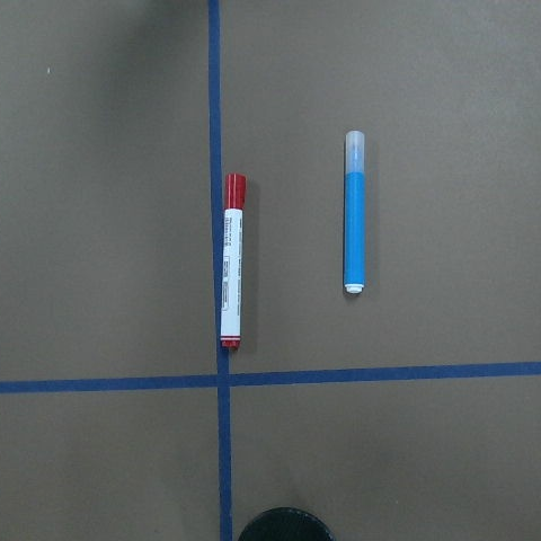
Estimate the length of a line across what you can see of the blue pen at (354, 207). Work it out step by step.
Real size ≈ 13.4 cm
Edge pixels: (354, 131), (354, 293)
Size in the image = 293 − 131 = 162 px
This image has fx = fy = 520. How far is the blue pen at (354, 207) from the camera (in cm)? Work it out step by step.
Distance from the camera = focal length × real size ÷ size in the image = 520 × 13.4 ÷ 162 = 43.0 cm
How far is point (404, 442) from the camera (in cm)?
39.8
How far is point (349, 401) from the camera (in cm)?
40.8
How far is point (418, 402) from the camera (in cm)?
40.1
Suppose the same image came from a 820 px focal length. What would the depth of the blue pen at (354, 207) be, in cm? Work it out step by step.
Distance from the camera = focal length × real size ÷ size in the image = 820 × 13.4 ÷ 162 = 67.8 cm
